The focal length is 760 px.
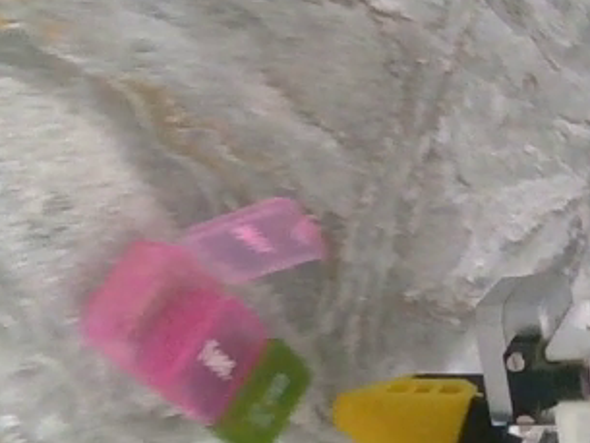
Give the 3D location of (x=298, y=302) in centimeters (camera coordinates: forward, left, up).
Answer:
(31.4, -0.2, -3.4)

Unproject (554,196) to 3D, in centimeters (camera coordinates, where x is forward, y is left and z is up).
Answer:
(46.4, -16.3, 1.6)

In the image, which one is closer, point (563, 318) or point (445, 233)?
point (563, 318)

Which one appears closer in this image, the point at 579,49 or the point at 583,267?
the point at 579,49

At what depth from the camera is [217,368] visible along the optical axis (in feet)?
0.845

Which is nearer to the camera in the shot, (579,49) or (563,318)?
(563,318)

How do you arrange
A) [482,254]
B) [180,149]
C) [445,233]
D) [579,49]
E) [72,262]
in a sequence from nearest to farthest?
[72,262] → [180,149] → [445,233] → [482,254] → [579,49]

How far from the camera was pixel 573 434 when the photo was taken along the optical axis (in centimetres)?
21.1

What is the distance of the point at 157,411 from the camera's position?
27.2 cm

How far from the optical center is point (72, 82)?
0.235 metres

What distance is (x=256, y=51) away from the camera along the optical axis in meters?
0.281

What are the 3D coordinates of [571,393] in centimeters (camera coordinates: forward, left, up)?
(20.6, -7.9, -4.9)

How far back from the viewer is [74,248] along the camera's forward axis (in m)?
0.242

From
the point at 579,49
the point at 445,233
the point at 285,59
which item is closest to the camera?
the point at 285,59

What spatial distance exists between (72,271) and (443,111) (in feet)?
0.655

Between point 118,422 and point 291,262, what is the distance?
8.0 cm

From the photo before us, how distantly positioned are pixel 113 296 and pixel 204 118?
6.8 cm

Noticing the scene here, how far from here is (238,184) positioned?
0.284m

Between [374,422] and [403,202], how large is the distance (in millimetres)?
103

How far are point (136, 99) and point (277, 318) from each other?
0.105 m

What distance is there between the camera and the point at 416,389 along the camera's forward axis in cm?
31.7

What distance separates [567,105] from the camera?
458 millimetres

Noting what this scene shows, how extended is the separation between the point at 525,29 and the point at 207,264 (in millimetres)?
240
